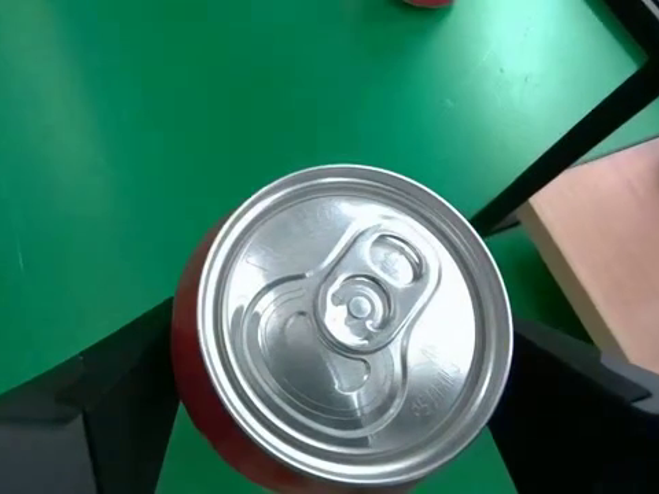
the red can at pixel (350, 316) distance from viewpoint: 0.072m
closest between the spot at (246, 54) and the spot at (242, 389): The spot at (242, 389)
farther from viewpoint the spot at (626, 59) vs the spot at (309, 137): The spot at (626, 59)
